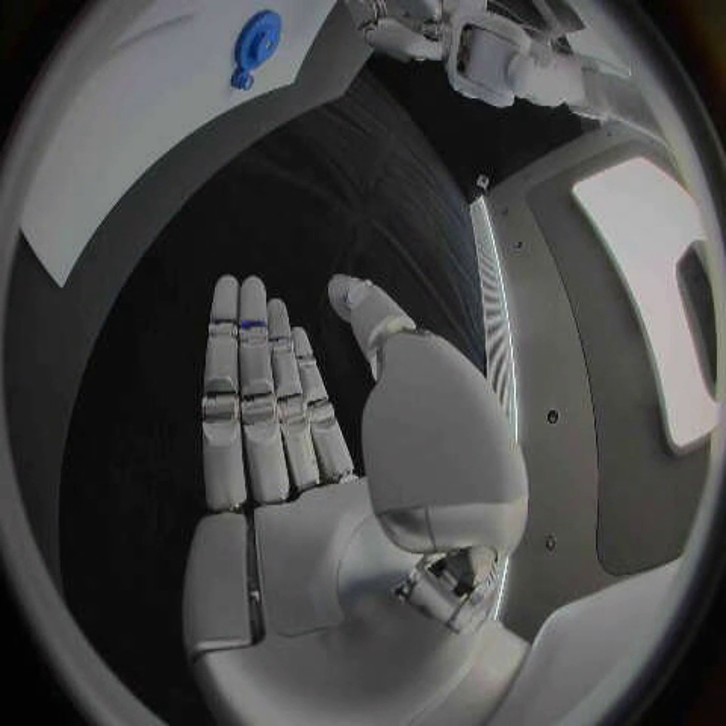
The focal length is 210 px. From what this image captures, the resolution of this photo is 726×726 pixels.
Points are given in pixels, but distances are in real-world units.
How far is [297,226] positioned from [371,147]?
86.3 cm

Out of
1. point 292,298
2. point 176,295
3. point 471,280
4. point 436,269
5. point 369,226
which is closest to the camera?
point 176,295

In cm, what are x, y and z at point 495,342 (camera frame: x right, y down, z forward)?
(109.8, -12.7, 141.2)

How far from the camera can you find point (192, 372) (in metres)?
0.369

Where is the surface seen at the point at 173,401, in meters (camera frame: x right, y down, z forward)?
(-0.394, 0.067, 0.331)

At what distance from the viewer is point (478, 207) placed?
206.7 centimetres

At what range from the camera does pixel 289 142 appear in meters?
0.644

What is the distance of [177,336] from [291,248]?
38.4 cm

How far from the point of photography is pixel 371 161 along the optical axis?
3.173ft

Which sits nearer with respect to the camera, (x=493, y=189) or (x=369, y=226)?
(x=369, y=226)

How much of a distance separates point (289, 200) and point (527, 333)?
5.654 ft

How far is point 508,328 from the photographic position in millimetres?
1426

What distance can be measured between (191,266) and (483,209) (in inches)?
113.84

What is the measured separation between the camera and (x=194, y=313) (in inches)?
15.37

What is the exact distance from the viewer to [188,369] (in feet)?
1.189

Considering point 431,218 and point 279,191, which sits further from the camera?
point 431,218

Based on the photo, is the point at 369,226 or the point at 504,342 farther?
the point at 504,342

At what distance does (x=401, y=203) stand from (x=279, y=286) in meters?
0.909

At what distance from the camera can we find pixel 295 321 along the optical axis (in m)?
0.555

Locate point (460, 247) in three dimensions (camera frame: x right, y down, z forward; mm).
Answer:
(878, -785, 1511)

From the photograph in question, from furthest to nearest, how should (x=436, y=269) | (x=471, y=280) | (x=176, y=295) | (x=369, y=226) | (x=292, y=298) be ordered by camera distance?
(x=471, y=280) → (x=436, y=269) → (x=369, y=226) → (x=292, y=298) → (x=176, y=295)

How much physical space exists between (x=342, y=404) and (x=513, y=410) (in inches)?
52.13

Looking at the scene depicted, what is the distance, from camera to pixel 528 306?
1.309 metres
